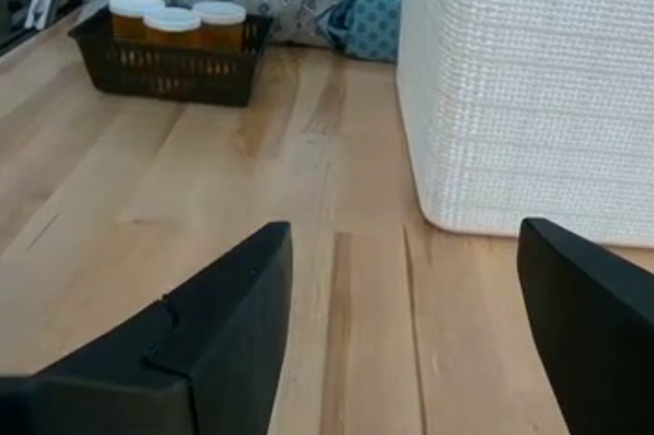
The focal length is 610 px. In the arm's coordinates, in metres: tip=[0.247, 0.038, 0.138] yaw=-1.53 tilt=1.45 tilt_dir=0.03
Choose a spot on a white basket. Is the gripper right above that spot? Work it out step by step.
White basket: at (625, 82)
Going straight down, the gripper lands: below the picture
Error right in the picture ≈ 0.138 m
Error up in the picture ≈ 0.222 m
Picture right, in the arm's axes = (cos(yaw), sin(yaw)) = (cos(-1.53), sin(-1.53)) = (0.041, -0.999)
Picture up, in the arm's axes = (-sin(yaw), cos(yaw)) = (0.999, 0.041)
Move = error right × picture right + error up × picture up = 0.138 × (0.041, -0.999) + 0.222 × (0.999, 0.041) = (0.227, -0.129) m
Target = tip + move = (0.247, 0.038) + (0.227, -0.129) = (0.474, -0.091) m
Length of the move = √(0.227² + (-0.129)²) = 0.261 m
Lined up (within 0.02 m)? 0.261 ≥ 0.02, so no
